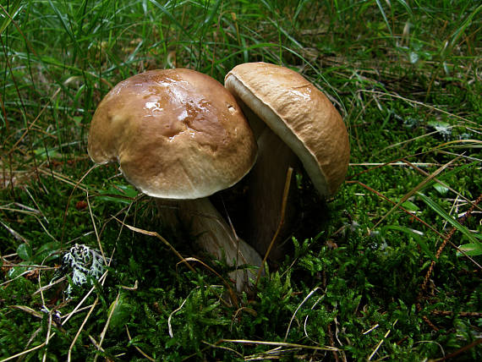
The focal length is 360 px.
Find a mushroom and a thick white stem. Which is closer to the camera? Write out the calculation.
Mushroom: pixel (179, 151), depth ≈ 17.7 cm
Thick white stem: pixel (212, 235), depth ≈ 22.5 cm
Compare the depths: 17.7 < 22.5
Closer to the camera: mushroom
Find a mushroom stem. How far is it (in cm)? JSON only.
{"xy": [271, 194], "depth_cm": 24.0}
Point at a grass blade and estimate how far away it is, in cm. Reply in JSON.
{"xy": [448, 218], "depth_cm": 19.5}
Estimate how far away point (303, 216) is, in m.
0.24
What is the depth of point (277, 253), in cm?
23.9
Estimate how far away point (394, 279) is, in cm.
20.7
